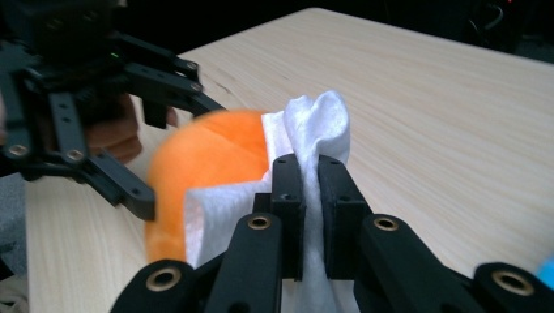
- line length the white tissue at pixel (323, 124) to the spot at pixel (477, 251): 162 mm.
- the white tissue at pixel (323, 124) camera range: 131 mm.
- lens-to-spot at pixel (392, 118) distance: 323 mm.
